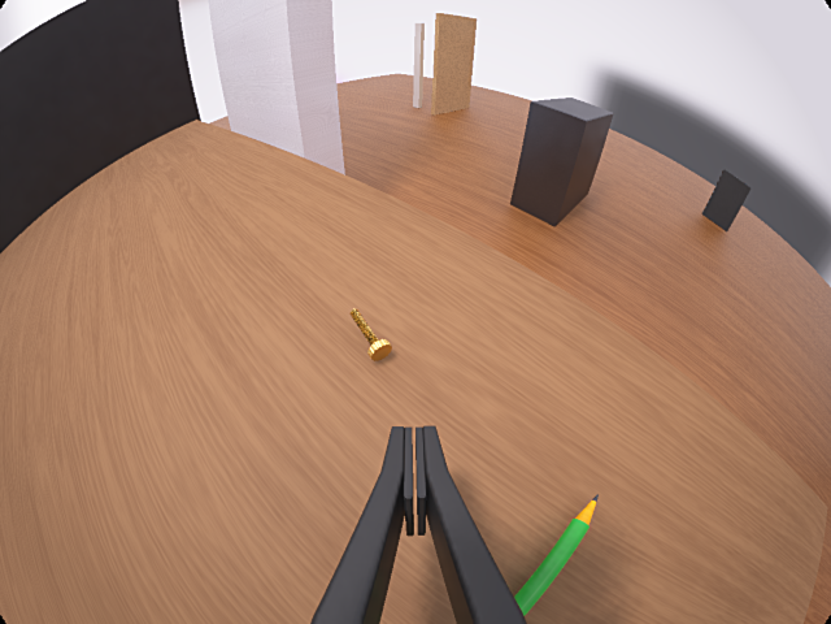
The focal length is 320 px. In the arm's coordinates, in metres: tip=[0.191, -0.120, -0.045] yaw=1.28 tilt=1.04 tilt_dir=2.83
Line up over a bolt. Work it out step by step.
Bolt: at (378, 347)
Where the gripper would land if it went straight down: (412, 473)
Error right in the picture ≈ -0.015 m
Error up in the picture ≈ 0.057 m
Picture right, in the arm's axes = (cos(yaw), sin(yaw)) = (cos(1.28), sin(1.28)) = (0.287, 0.958)
Picture up, in the arm's axes = (-sin(yaw), cos(yaw)) = (-0.958, 0.287)
Move = error right × picture right + error up × picture up = -0.015 × (0.287, 0.958) + 0.057 × (-0.958, 0.287) = (-0.059, 0.002) m
New position = tip + move = (0.191, -0.120) + (-0.059, 0.002) = (0.132, -0.118) m
Length of the move = √((-0.059)² + 0.002²) = 0.059 m
Already lined up (within 0.02 m)? 0.059 ≥ 0.02, so no
